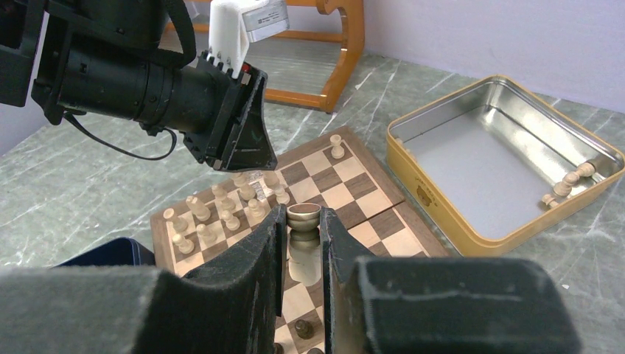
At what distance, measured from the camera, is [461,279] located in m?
0.033

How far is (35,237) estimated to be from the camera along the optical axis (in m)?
0.451

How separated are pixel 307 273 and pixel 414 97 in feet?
1.340

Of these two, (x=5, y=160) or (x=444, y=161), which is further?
(x=5, y=160)

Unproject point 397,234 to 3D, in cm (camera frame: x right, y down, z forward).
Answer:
(8.5, 6.3, 34.1)

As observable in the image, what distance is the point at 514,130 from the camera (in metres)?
0.423

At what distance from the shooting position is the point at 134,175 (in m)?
0.492

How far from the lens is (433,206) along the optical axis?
354mm

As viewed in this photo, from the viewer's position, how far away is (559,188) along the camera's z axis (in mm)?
359

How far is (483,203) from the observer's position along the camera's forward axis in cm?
37.0

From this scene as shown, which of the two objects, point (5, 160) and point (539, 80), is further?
point (5, 160)

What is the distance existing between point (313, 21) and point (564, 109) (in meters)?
0.439

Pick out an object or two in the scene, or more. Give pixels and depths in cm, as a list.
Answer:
- board (346,194): 38.1 cm

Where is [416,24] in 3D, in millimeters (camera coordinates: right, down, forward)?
(156, -238, 503)

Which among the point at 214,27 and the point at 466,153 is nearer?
the point at 214,27

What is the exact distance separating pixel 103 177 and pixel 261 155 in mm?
324

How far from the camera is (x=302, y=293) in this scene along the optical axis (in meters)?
0.321

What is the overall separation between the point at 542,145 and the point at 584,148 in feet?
0.150
